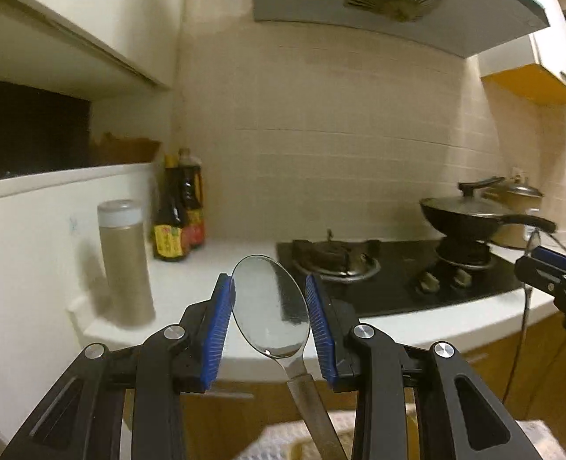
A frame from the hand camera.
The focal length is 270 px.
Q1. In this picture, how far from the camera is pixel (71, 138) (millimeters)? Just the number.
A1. 658

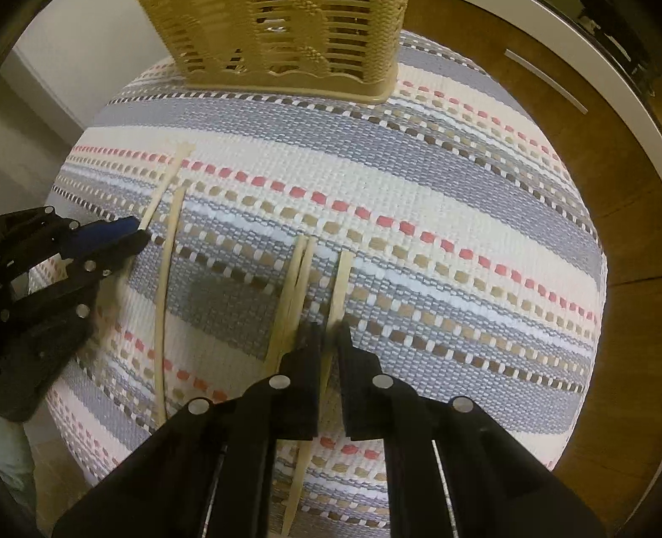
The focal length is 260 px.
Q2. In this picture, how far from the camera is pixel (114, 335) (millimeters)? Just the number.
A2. 130

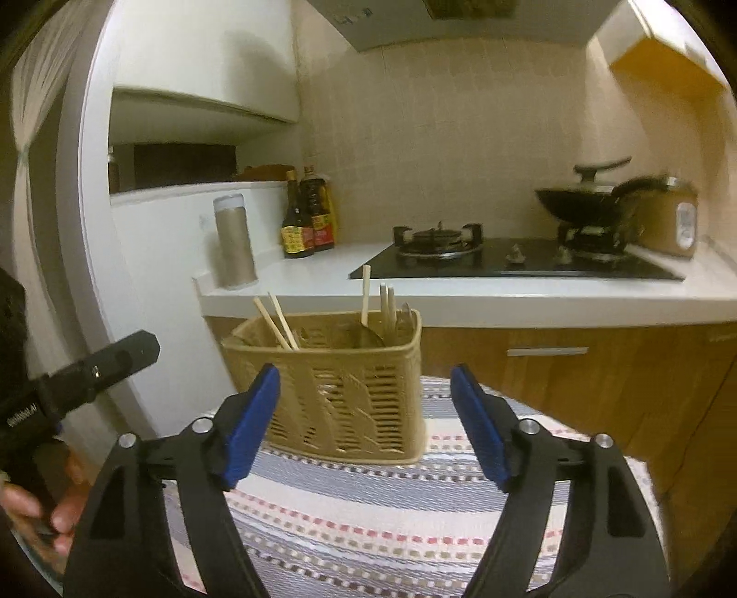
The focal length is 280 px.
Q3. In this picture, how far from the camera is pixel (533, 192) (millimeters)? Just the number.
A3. 772

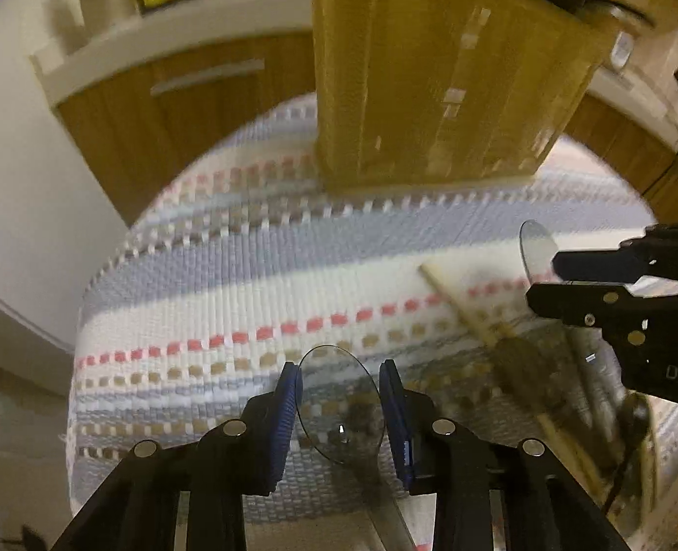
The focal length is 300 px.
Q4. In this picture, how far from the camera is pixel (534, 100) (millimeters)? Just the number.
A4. 134

